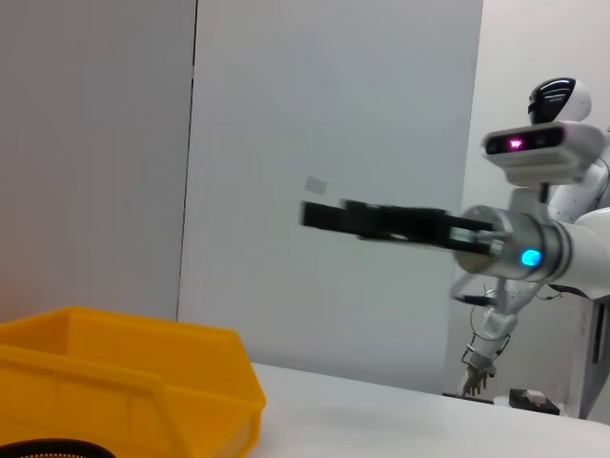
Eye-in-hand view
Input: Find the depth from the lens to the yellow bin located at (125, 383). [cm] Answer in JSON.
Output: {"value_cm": 41.6}
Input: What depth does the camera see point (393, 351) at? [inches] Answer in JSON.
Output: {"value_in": 32.5}
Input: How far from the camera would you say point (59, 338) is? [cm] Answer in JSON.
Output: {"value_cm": 56.7}
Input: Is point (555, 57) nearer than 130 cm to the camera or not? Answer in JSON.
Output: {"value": false}
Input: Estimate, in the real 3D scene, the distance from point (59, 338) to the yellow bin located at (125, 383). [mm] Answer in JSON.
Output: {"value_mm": 186}
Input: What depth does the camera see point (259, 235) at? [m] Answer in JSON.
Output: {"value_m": 0.856}
